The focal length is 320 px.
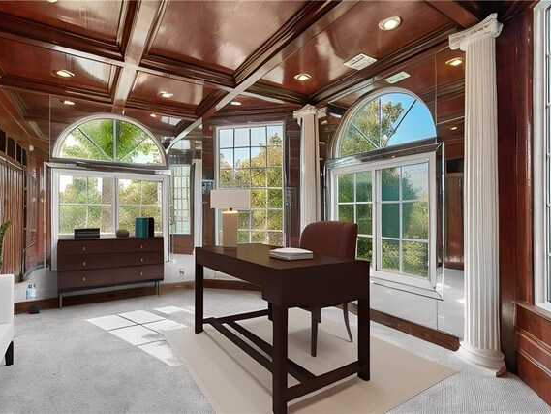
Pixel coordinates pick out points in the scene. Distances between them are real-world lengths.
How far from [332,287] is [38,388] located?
2.04 m

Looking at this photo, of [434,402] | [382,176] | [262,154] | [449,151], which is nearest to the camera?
[434,402]

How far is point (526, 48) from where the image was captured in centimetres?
231

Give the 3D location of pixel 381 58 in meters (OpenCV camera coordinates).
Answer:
(1.10, -1.54, 3.36)

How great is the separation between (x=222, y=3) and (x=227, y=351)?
9.07ft

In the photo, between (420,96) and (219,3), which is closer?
(219,3)

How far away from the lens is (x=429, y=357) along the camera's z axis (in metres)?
2.61

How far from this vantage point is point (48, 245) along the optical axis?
162 inches

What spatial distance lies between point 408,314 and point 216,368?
1950mm

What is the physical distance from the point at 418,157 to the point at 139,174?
3793 mm

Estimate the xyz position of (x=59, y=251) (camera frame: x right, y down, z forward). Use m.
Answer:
(-2.62, 0.54, 3.91)

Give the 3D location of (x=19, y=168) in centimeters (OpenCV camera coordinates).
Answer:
(-302, -46, 381)

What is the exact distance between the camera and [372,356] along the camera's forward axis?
260cm

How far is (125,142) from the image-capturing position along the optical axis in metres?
4.75

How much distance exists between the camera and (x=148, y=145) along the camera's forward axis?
4905 mm

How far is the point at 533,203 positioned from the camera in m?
2.29

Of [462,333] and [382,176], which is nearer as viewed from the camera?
[462,333]

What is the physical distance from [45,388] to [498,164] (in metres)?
3.58

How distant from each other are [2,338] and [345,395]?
221cm

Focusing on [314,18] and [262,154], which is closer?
[314,18]

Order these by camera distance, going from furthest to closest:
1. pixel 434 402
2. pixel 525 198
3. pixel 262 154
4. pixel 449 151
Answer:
pixel 262 154 → pixel 449 151 → pixel 525 198 → pixel 434 402

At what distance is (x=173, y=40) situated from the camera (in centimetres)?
302

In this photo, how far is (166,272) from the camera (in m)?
4.87
